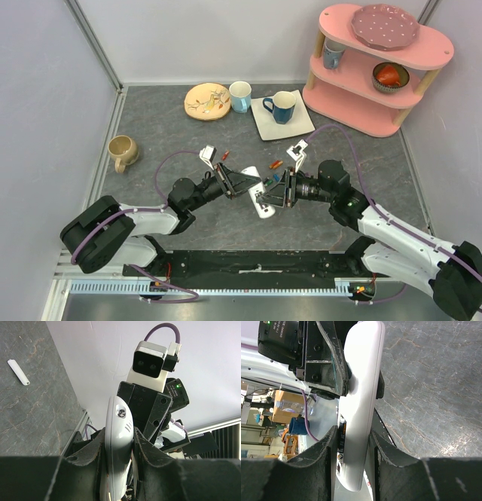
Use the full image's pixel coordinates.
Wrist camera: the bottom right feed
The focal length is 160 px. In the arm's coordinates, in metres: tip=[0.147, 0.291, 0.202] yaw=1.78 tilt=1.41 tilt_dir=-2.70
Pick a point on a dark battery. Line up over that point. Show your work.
Dark battery: pixel (341, 432)
Where the gripper would land: (447, 447)
Gap right in the picture ≈ 0.006 m (measured parallel to the ground, though from here the point appears left of the landing spot)
Gap up in the picture ≈ -0.009 m (measured parallel to the ground, though from here the point appears above the landing spot)
Picture right, in the arm's axes = (cos(yaw), sin(yaw)) = (cos(1.78), sin(1.78)) = (-0.208, 0.978)
Picture up, in the arm's axes = (-sin(yaw), cos(yaw)) = (-0.978, -0.208)
Move = gap right × picture right + gap up × picture up = 0.006 × (-0.208, 0.978) + (-0.009) × (-0.978, -0.208) = (0.008, 0.008) m
New position = tip + move = (0.147, 0.291) + (0.008, 0.008) = (0.155, 0.299) m
Distance to move = √(0.008² + 0.008²) = 0.011 m
Lined up to begin with (within 0.02 m)? 0.011 < 0.02, so yes
